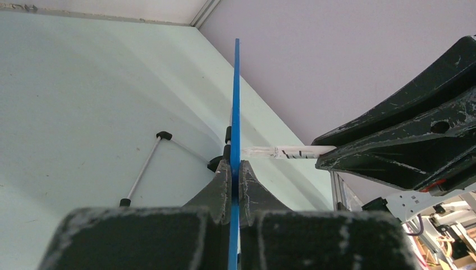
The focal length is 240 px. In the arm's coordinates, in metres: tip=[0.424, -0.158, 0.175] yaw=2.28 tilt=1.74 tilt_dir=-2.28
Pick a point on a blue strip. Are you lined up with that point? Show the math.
Blue strip: at (235, 158)
Going straight down, the gripper lands at: (117, 266)
Offset right in the picture ≈ -0.009 m (as if seen from straight overhead; perspective puts the point's pixel right of the landing spot)
Offset up in the picture ≈ -0.006 m (as if seen from straight overhead; perspective puts the point's pixel above the landing spot)
Picture right, in the arm's axes = (cos(yaw), sin(yaw)) = (cos(2.28), sin(2.28)) = (-0.651, 0.759)
Picture up, in the arm's axes = (-sin(yaw), cos(yaw)) = (-0.759, -0.651)
Move = offset right × picture right + offset up × picture up = -0.009 × (-0.651, 0.759) + (-0.006) × (-0.759, -0.651) = (0.010, -0.003) m
Target = tip + move = (0.424, -0.158) + (0.010, -0.003) = (0.434, -0.161) m
Distance to move = √(0.010² + (-0.003)²) = 0.010 m
Lined up (within 0.02 m)? 0.010 < 0.02, so yes
